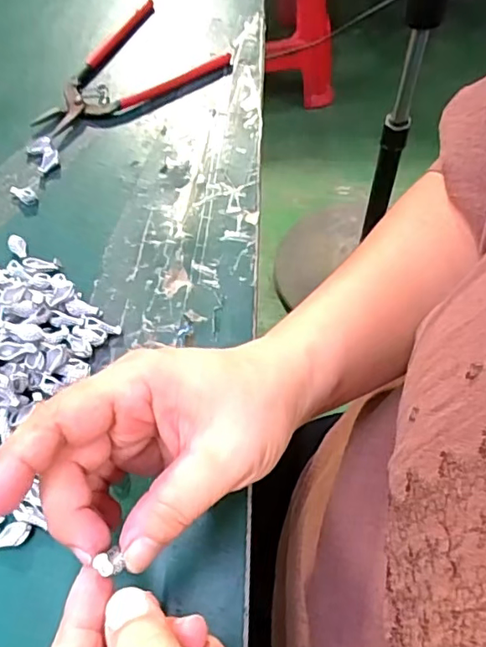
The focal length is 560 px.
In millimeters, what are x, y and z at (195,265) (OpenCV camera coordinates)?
(-29, -35, 342)

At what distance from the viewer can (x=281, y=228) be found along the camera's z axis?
4.141 ft

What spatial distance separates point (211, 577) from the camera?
249 millimetres

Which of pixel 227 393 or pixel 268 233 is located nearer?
pixel 227 393

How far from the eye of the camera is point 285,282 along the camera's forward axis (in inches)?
47.54

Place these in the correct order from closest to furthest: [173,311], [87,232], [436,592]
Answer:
[436,592] < [173,311] < [87,232]

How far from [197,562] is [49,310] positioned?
0.529ft

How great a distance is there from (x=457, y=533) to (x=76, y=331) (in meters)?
0.224

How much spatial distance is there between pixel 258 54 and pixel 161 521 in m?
0.381

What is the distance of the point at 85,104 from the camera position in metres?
0.419

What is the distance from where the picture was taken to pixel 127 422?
20.8 cm

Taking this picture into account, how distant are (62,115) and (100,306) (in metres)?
0.174

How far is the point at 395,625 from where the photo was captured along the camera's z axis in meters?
0.203

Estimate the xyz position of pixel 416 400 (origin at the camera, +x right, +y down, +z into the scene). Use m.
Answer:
(0.067, 0.030, 0.216)

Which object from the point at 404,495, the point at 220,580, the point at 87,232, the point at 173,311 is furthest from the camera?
the point at 87,232

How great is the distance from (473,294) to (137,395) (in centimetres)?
13.4

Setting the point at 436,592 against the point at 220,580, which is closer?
the point at 436,592

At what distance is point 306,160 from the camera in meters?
1.447

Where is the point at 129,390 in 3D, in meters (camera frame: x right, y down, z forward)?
(-0.042, 0.025, 0.206)

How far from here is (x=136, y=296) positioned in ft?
1.093

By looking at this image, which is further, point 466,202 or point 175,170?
point 175,170

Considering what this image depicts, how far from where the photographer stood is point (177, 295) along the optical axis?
331 millimetres

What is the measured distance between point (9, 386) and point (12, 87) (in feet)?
0.881
